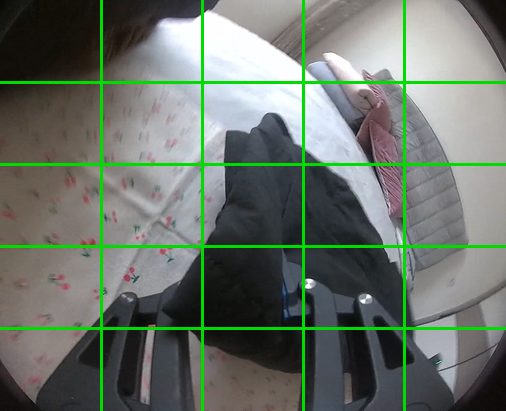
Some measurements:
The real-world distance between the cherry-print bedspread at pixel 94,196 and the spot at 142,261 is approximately 0.067 m.
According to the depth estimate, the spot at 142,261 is 0.133 m from the camera.
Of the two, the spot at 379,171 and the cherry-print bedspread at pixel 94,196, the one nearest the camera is the cherry-print bedspread at pixel 94,196.
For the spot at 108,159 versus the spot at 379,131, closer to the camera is the spot at 108,159.
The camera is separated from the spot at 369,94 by 0.865 m.
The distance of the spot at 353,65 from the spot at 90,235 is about 2.086 m.
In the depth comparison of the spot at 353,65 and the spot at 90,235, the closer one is the spot at 90,235.
